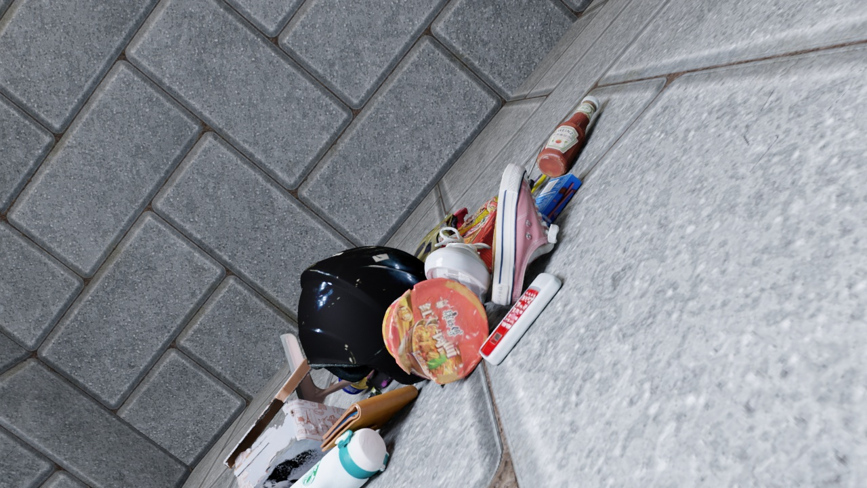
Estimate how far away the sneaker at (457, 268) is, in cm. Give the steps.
Edges: (426, 257), (489, 285)
Physical size across the view ≈ 10.2 cm
Apparent size = √((489 − 426)² + (285 − 257)²) = 69 px
Focal length ≈ 620 px
Distance from the camera = focal length × physical size ÷ apparent size = 620 × 10.2 ÷ 69 = 91.7 cm
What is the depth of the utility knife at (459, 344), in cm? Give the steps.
Edges: (453, 293), (452, 382)
Physical size across the view ≈ 13.2 cm
Apparent size = √((453 − 452)² + (382 − 293)²) = 89 px
Distance from the camera = focal length × physical size ÷ apparent size = 620 × 13.2 ÷ 89 = 92.0 cm
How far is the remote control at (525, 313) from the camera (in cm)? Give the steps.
Edges: (554, 275), (485, 361)
Physical size across the view ≈ 13.8 cm
Apparent size = √((554 − 485)² + (361 − 275)²) = 110 px
Distance from the camera = focal length × physical size ÷ apparent size = 620 × 13.8 ÷ 110 = 77.8 cm
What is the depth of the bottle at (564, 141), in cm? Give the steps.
Edges: (594, 97), (545, 175)
Physical size across the view ≈ 17.3 cm
Apparent size = √((594 − 545)² + (175 − 97)²) = 92 px
Distance from the camera = focal length × physical size ÷ apparent size = 620 × 17.3 ÷ 92 = 116.6 cm
